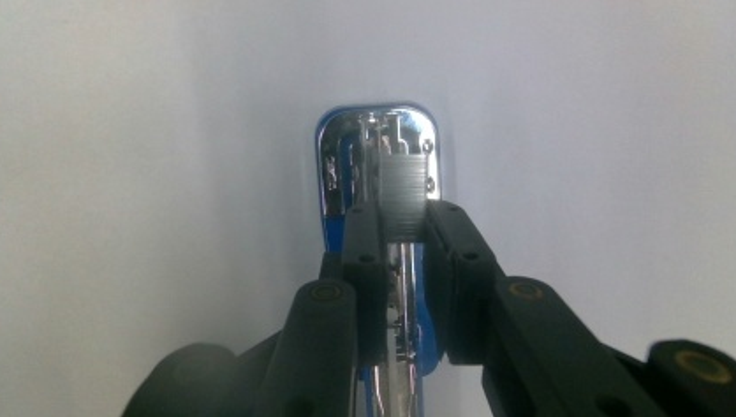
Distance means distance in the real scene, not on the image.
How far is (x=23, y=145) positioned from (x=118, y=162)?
0.152ft

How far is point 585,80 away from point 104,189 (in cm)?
23.8

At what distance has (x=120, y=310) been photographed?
7.67 inches

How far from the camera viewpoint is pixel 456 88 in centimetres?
18.1

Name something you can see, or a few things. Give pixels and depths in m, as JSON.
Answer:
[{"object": "staple strip", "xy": [404, 197], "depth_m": 0.100}]

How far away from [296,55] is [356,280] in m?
0.14

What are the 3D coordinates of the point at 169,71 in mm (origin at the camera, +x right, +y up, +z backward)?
(-94, 65, -181)

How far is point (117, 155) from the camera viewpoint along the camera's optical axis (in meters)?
0.18

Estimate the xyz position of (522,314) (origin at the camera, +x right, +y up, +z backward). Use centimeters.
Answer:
(2.6, -1.8, -6.3)

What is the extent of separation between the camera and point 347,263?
0.08m

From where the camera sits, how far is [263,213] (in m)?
0.19

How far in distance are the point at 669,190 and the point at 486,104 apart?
10.0 centimetres

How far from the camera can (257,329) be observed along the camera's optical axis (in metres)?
0.20

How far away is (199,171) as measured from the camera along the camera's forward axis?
0.611ft

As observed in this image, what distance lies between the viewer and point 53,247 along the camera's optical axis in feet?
0.63
